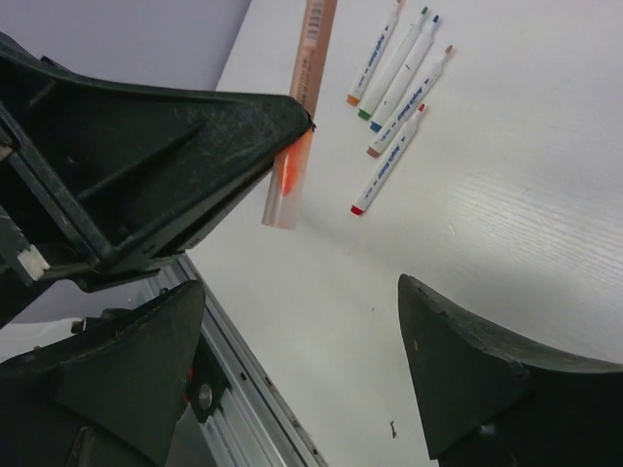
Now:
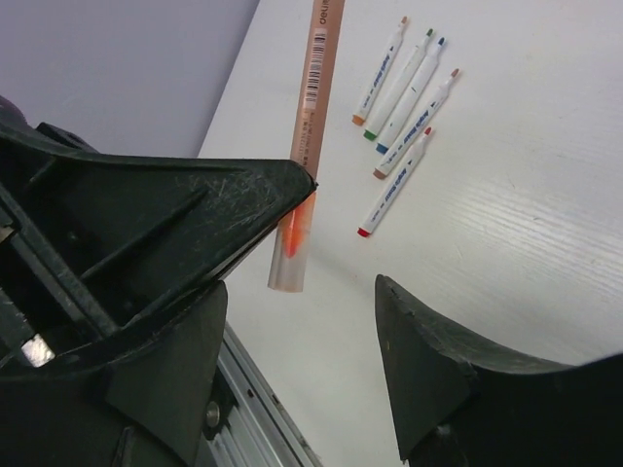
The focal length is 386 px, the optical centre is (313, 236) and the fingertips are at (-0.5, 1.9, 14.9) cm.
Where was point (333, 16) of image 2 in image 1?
out of view
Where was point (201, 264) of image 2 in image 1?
[195, 191]
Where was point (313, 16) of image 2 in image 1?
out of view
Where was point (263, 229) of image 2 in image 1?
[259, 162]
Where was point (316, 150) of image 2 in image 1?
[315, 90]
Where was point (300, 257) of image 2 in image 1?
[294, 194]
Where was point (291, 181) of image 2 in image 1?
[288, 116]
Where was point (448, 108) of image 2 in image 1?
[441, 85]
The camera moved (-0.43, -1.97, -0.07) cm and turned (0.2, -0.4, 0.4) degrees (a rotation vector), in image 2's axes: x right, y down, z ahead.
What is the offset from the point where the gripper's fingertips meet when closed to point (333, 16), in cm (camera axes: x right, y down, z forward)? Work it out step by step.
Match in image 1: out of view, so can't triangulate
Depth by eye: about 13.9 cm
Right of the camera = (x - centre x) * depth / focal length = (333 - 313) * 13.9 / 386 = 0.7 cm
Down from the camera = (y - centre y) * depth / focal length = (16 - 236) * 13.9 / 386 = -7.9 cm
From the fingertips = (right, down, depth) - fingertips = (0.7, -7.9, 13.9) - (-0.5, 1.9, 14.9) = (1.2, -9.8, -1.0) cm
Between the fingers? no
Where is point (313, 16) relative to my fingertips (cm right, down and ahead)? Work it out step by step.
Match in image 1: out of view, so can't triangulate
Depth by eye: about 14.1 cm
Right of the camera = (x - centre x) * depth / focal length = (313 - 313) * 14.1 / 386 = 0.0 cm
Down from the camera = (y - centre y) * depth / focal length = (16 - 236) * 14.1 / 386 = -8.0 cm
From the fingertips = (right, down, depth) - fingertips = (0.0, -8.0, 14.1) - (-0.5, 1.9, 14.9) = (0.5, -9.9, -0.8) cm
Between the fingers? no
